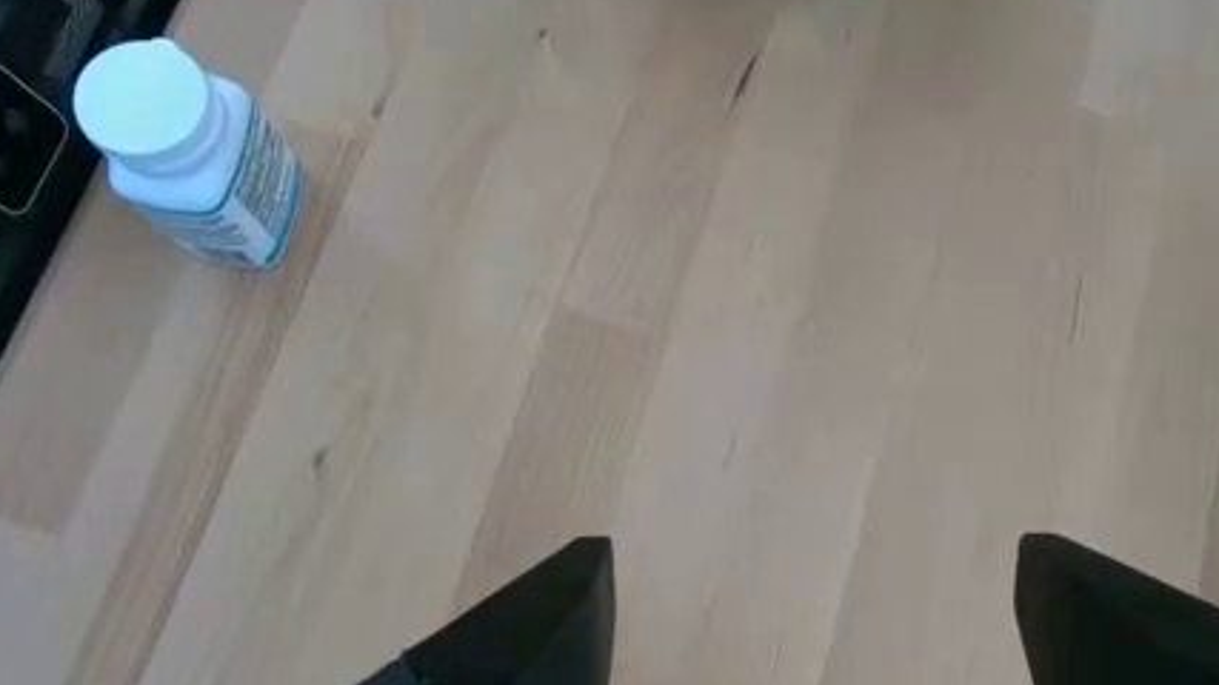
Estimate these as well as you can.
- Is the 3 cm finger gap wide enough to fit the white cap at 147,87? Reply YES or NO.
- NO
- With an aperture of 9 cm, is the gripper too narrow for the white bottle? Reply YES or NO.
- NO
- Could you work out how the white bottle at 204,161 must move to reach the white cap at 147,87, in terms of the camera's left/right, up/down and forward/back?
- left 1.1 cm, up 2.0 cm, back 1.3 cm
